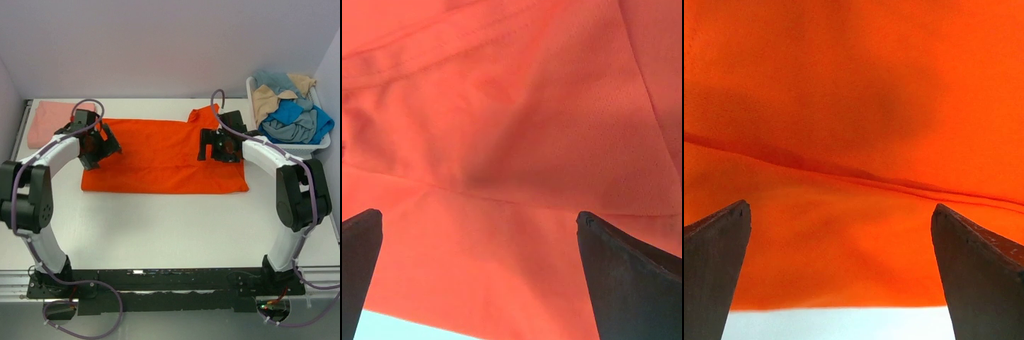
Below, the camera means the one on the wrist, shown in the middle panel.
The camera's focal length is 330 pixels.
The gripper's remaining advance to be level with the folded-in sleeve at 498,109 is 57 mm.
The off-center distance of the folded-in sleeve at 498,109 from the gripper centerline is 9 mm right.
